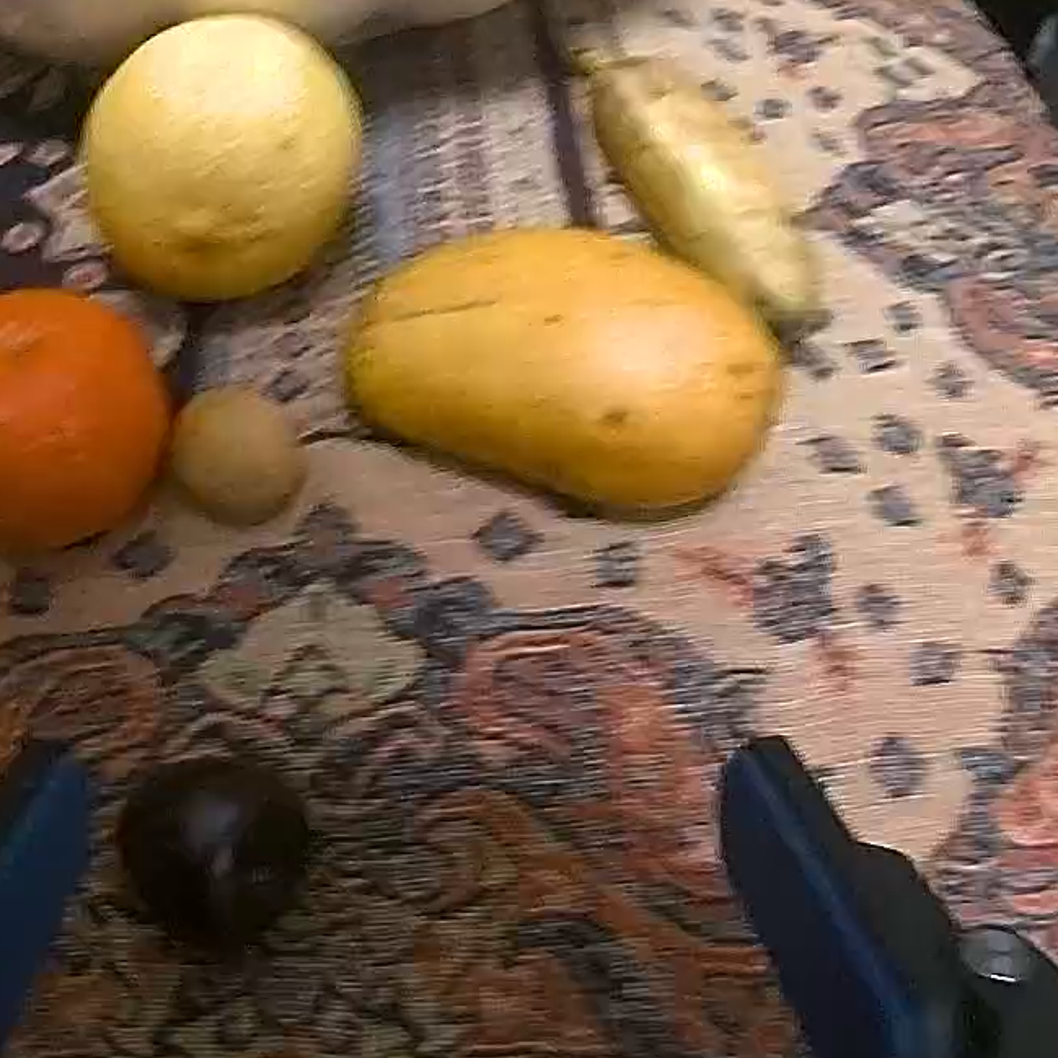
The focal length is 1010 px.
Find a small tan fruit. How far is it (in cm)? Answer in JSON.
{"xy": [238, 454], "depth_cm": 16.7}
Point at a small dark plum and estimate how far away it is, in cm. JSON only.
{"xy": [214, 850], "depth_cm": 12.6}
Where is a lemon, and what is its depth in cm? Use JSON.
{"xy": [222, 157], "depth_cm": 16.7}
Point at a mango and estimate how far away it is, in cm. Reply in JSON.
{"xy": [561, 388], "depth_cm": 15.9}
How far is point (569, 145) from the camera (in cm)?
23.4
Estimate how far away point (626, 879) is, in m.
0.143
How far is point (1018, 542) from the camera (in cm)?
17.5
